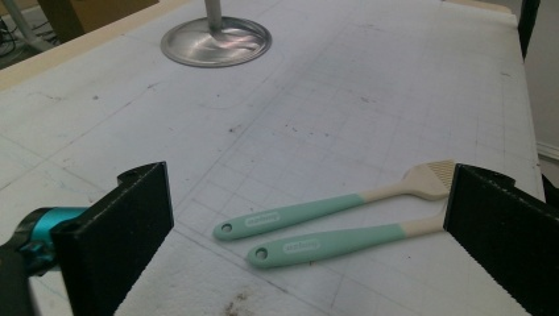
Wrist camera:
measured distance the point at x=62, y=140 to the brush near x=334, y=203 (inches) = 9.5
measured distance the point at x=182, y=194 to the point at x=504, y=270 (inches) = 7.8
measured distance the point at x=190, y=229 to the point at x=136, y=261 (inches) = 5.0
